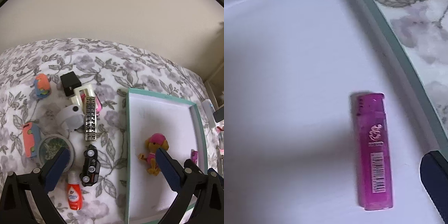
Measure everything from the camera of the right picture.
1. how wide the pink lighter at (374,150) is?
2.1 cm
